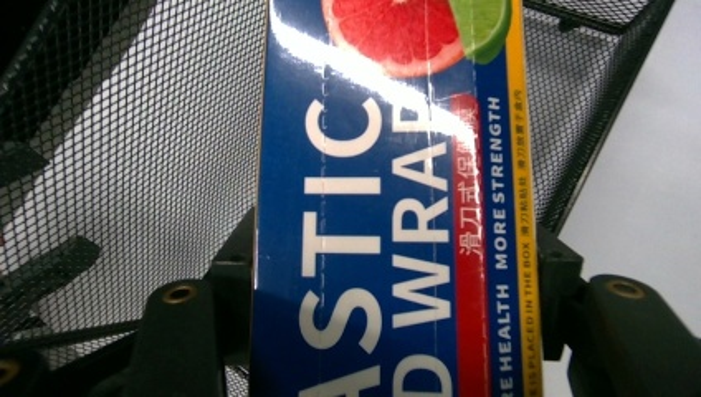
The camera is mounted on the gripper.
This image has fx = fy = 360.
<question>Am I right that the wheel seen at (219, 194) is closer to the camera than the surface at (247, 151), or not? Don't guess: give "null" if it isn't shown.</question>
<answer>null</answer>
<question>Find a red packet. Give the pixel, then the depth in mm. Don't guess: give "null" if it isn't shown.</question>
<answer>null</answer>
<question>Find the box and give the pixel. Don't guess: give "null" if it isn't shown.</question>
<answer>(389, 205)</answer>
<question>Depth-wise, the surface at (660, 154) or the surface at (338, 75): which comes first?</question>
<answer>the surface at (338, 75)</answer>
